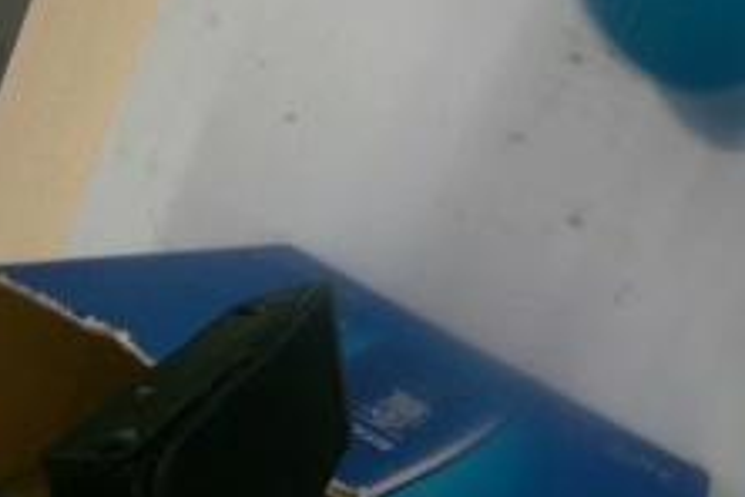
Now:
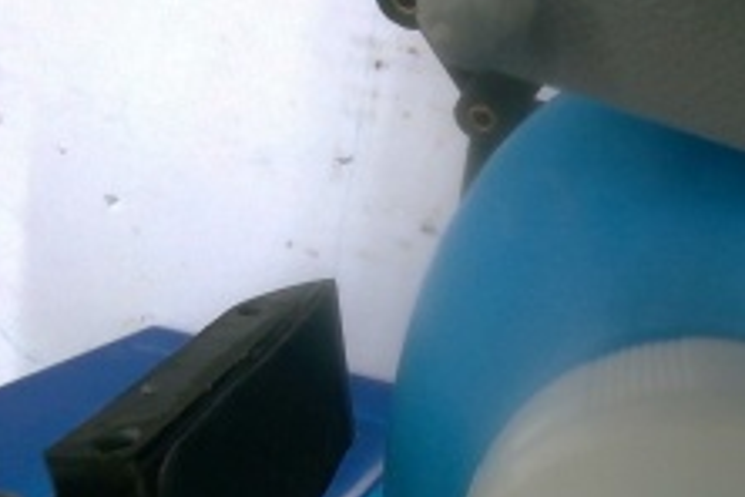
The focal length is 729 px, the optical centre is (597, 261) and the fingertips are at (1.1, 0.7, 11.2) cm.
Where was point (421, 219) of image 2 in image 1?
[571, 211]
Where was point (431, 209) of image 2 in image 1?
[583, 204]
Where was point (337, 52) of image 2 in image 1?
[540, 38]
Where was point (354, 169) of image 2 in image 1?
[523, 148]
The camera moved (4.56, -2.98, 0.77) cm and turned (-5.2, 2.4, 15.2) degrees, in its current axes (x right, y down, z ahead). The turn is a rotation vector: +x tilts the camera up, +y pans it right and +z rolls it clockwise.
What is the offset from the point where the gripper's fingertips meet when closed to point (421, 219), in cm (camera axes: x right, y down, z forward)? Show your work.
Match in image 1: (571, 211)
Lens distortion: small
Corrected for the turn = (571, 211) rotated by (5.2, -2.4, -15.2) degrees = (519, 157)
Parallax in x = 519 − 421 = 98 px
Pixels from centre = 519 − 597 = -78 px
Depth = (focal length × move right − pixels from centre × move ahead) / parallax = (729 × 4.56 − (-78) × 0.77) / 98 = (3324.24 − (-60.06)) / 98 = 3384.3 / 98 = 34.5 cm
Right of the camera = (x − centre x) × depth / focal length = (421 − 597) × 34.5 / 729 = -8.3 cm
Down from the camera = (y − centre y) × depth / focal length = (219 − 261) × 34.5 / 729 = -2.0 cm
Offset = (right, down, depth) − fingertips = (-8.3, -2.0, 34.5) − (1.1, 0.7, 11.2) = (-9.4, -2.7, 23.3) cm
If I closed now, would that point be between the fingertips? no
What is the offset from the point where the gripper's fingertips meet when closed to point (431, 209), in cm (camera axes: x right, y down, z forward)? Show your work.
Match in image 1: (583, 204)
Lens distortion: small
Corrected for the turn = (583, 204) rotated by (5.2, -2.4, -15.2) degrees = (529, 147)
Parallax in x = 529 − 431 = 98 px
Pixels from centre = 529 − 597 = -68 px
Depth = (focal length × move right − pixels from centre × move ahead) / parallax = (729 × 4.56 − (-68) × 0.77) / 98 = (3324.24 − (-52.36)) / 98 = 3376.6 / 98 = 34.5 cm
Right of the camera = (x − centre x) × depth / focal length = (431 − 597) × 34.5 / 729 = -7.9 cm
Down from the camera = (y − centre y) × depth / focal length = (209 − 261) × 34.5 / 729 = -2.5 cm
Offset = (right, down, depth) − fingertips = (-7.9, -2.5, 34.5) − (1.1, 0.7, 11.2) = (-9.0, -3.2, 23.3) cm
If I closed now, would that point be between the fingertips? no
